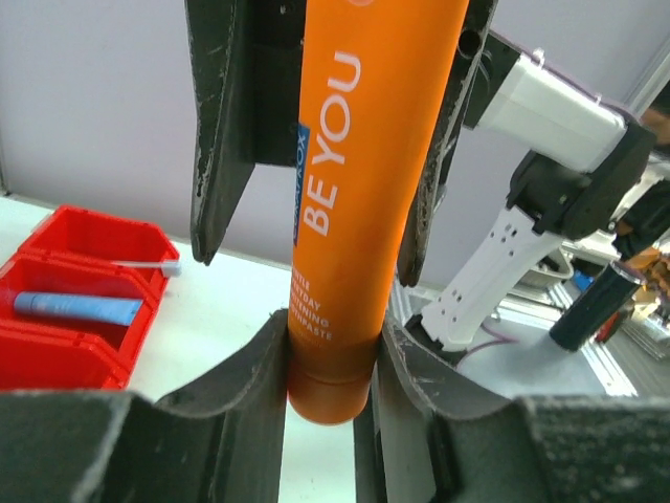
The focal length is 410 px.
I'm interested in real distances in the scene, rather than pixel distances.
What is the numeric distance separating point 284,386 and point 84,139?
81.4cm

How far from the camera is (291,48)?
0.529ft

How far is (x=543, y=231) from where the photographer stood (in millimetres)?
434

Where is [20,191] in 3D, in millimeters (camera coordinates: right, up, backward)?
(-606, 121, -771)

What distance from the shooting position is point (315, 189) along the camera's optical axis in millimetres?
92

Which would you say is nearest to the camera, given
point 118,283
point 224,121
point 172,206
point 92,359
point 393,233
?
point 393,233

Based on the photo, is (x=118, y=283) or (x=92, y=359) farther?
(x=118, y=283)

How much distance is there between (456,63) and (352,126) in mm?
77

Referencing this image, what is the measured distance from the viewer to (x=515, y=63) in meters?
0.272

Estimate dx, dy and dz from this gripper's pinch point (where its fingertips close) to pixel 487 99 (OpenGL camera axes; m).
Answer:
(0.104, 0.124, -0.129)

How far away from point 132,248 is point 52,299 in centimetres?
15.3

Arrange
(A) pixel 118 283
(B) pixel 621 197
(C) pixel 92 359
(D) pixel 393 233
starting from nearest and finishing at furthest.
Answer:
(D) pixel 393 233 < (B) pixel 621 197 < (C) pixel 92 359 < (A) pixel 118 283

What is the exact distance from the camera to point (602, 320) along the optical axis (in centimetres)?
83.7

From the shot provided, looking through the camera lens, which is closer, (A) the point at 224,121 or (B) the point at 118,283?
(A) the point at 224,121

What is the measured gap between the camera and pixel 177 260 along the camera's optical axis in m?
0.666

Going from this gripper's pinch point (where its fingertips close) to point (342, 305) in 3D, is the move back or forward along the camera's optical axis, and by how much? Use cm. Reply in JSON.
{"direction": "back", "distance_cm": 4.5}

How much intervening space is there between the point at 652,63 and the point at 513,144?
0.241 metres

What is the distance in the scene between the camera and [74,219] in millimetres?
617

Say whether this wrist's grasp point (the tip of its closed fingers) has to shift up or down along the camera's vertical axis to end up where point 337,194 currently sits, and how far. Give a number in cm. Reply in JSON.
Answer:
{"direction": "up", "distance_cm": 3.1}

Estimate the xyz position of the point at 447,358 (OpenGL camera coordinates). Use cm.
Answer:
(14.5, -13.8, -54.1)

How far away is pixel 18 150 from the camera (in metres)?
0.727

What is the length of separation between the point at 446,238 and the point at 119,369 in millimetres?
630

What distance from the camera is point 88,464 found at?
31 mm

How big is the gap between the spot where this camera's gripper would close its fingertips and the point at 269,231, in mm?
701

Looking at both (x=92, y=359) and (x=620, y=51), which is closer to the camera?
(x=92, y=359)

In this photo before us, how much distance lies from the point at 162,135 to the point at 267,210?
228 millimetres

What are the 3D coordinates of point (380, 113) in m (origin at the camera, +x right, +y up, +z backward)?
(0.008, 0.027, -0.079)
